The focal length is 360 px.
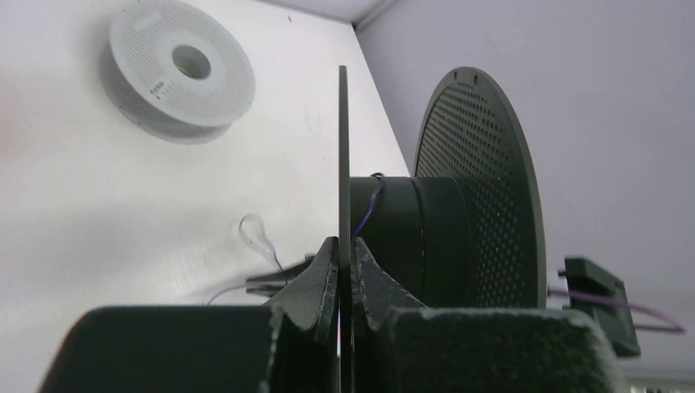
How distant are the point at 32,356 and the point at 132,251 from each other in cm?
13.5

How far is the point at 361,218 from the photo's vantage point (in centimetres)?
17.8

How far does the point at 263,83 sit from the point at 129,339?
27.44 inches

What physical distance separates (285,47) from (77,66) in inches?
15.31

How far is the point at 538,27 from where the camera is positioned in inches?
28.30

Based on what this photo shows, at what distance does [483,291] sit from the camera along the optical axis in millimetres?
157

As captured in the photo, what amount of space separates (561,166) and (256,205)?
62.4 cm

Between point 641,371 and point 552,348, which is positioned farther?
point 641,371

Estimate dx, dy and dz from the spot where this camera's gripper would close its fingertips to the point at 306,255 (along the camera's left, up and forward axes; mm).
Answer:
(79, -77, 472)

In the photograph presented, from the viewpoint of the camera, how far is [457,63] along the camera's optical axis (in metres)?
0.837

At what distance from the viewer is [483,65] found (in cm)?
80.1

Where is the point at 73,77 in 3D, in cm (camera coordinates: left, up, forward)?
(35.8, 15.9, 44.9)

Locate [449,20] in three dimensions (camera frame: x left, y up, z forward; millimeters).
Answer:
(-227, 423, 828)

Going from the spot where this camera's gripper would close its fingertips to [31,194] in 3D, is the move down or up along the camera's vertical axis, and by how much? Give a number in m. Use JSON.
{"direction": "up", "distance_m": 0.026}

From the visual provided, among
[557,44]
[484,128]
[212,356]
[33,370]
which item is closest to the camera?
[212,356]

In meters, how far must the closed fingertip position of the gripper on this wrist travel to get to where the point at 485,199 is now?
0.065

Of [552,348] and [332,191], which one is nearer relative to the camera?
[552,348]

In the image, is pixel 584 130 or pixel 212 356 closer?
pixel 212 356

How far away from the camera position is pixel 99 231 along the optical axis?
1.383 ft

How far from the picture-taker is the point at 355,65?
90.5cm

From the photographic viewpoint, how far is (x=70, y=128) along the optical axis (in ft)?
1.414

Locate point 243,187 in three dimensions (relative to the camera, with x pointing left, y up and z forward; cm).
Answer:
(17.7, 2.3, 57.4)

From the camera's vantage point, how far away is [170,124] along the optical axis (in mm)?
515

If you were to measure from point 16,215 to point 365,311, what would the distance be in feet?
1.541

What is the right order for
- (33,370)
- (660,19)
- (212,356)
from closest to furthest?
(212,356) → (33,370) → (660,19)

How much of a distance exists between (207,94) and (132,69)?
0.095 metres

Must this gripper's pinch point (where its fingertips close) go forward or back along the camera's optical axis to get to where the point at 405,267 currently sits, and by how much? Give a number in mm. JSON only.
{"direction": "forward", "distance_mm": 26}
